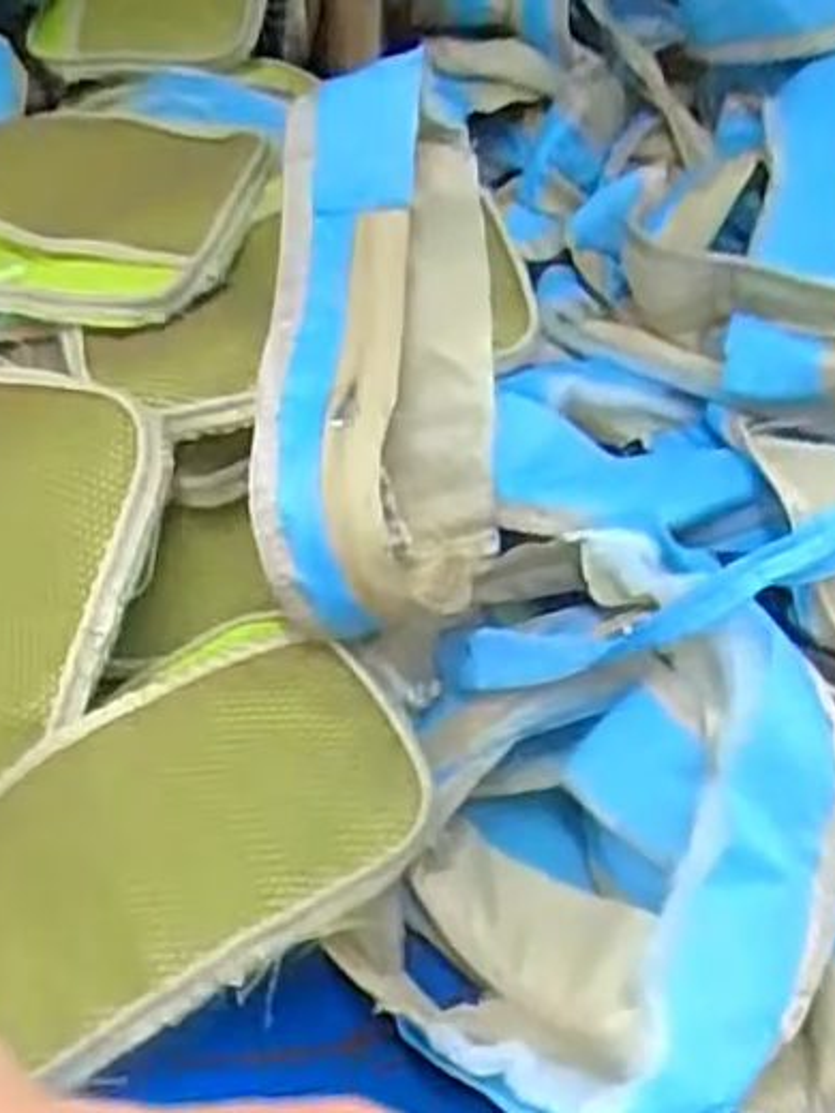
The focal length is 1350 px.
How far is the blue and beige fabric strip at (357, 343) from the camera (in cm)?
52.1
